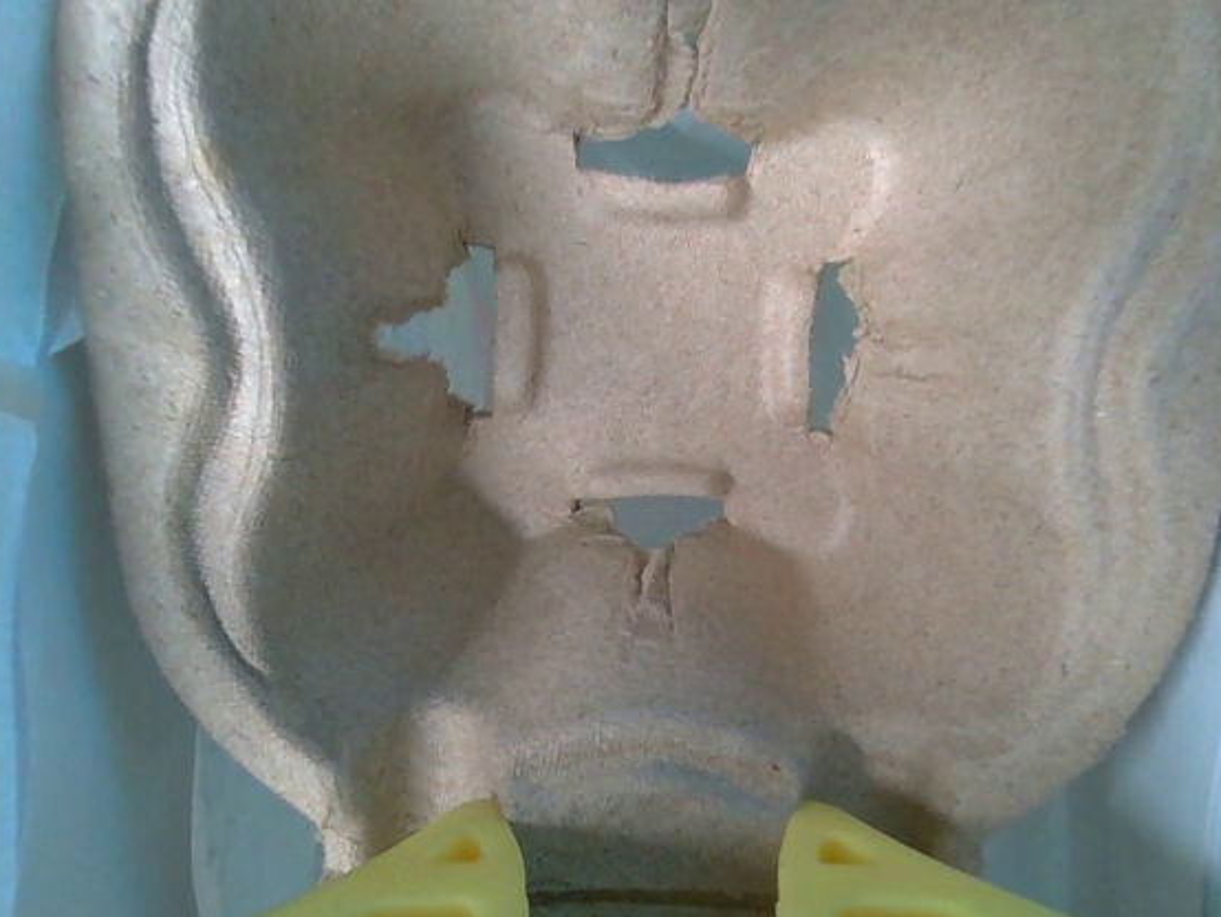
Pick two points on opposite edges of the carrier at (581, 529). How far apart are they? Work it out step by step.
True size ≈ 10.2 cm
Edges: (117, 529), (1217, 529)
Size in pixels = 1217 − 117 = 1100 px
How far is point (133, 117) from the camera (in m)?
0.069
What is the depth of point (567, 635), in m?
0.099
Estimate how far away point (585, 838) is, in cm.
8.6
